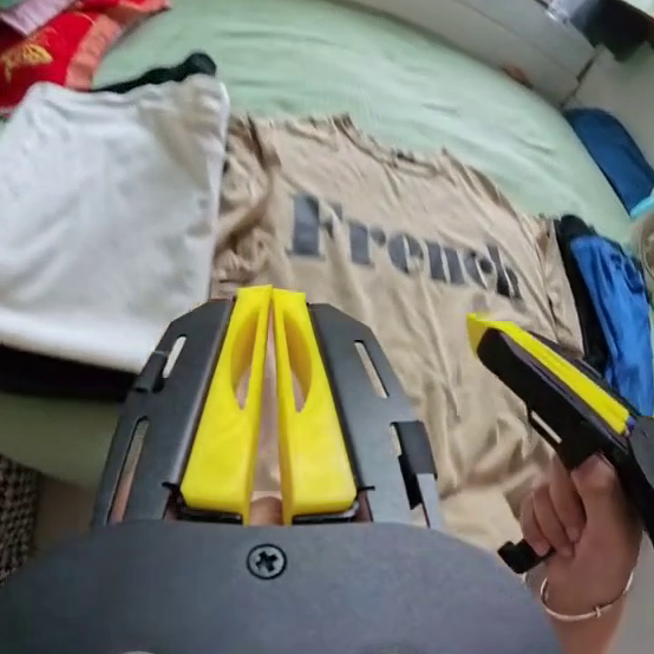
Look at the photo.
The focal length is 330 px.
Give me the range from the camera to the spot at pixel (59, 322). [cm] The camera is 22.3 cm from the spot at pixel (59, 322).
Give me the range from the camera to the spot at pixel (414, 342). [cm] The camera is 40.3 cm from the spot at pixel (414, 342).
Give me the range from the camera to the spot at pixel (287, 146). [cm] The camera is 44.9 cm from the spot at pixel (287, 146).
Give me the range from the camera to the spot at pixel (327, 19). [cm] The camera is 82.4 cm from the spot at pixel (327, 19).
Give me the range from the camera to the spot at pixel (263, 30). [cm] The camera is 65.4 cm from the spot at pixel (263, 30).
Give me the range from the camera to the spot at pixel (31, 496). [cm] The camera is 46.4 cm from the spot at pixel (31, 496).
